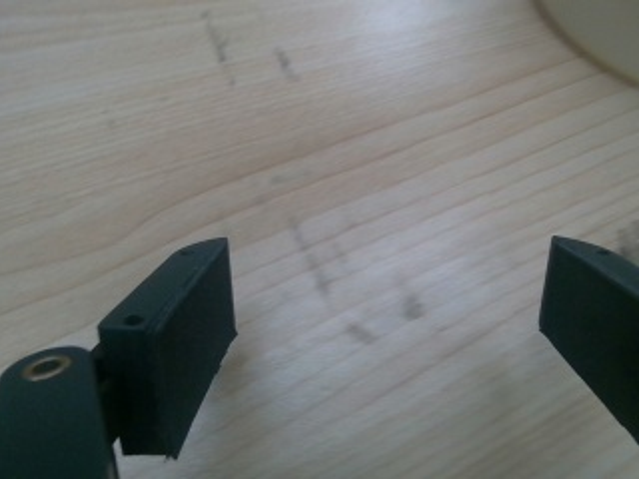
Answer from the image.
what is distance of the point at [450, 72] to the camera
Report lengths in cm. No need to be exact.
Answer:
16cm or so.
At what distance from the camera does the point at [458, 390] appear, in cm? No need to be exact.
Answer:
Roughly 11cm from the viewpoint.
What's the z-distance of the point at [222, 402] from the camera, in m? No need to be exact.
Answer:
That's 0.11m.
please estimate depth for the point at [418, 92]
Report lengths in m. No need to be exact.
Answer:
It's roughly 0.16m from the lens.
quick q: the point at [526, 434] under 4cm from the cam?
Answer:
no
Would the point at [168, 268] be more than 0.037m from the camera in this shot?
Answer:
yes
